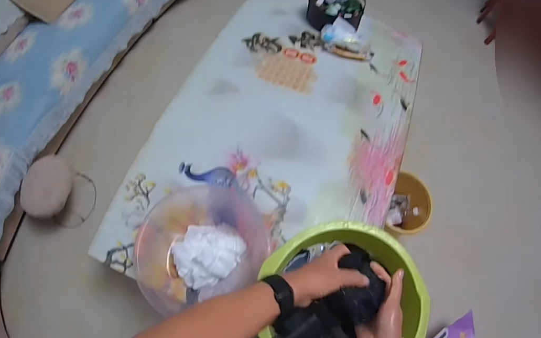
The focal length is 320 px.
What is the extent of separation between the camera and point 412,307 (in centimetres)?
65.1

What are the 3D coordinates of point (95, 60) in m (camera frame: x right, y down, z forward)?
(-0.844, -0.590, 1.385)

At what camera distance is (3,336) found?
96.0 centimetres

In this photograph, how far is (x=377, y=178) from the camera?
0.979 meters

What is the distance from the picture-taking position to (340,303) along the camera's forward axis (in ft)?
1.496

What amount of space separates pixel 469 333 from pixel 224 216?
1108 millimetres

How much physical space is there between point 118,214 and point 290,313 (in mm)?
725

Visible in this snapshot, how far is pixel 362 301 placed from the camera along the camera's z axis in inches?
17.08

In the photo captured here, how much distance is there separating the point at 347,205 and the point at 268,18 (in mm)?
850

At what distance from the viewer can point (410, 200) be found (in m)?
1.245

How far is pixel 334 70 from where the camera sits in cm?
116.1

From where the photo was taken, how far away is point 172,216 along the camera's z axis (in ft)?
2.853

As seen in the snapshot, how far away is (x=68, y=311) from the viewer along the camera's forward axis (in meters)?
1.128

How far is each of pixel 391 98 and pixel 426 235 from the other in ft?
1.795

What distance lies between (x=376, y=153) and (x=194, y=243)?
0.631 m

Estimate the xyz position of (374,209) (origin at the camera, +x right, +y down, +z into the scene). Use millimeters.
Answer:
(313, 112, 930)

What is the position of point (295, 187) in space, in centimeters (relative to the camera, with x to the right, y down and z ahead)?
(7.4, 5.3, 95.2)
